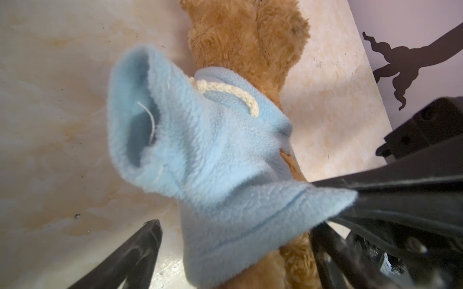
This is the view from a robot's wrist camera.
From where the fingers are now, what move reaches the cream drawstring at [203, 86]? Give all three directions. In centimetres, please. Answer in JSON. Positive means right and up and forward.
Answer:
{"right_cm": -1.7, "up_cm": 7.0, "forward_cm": 3.8}
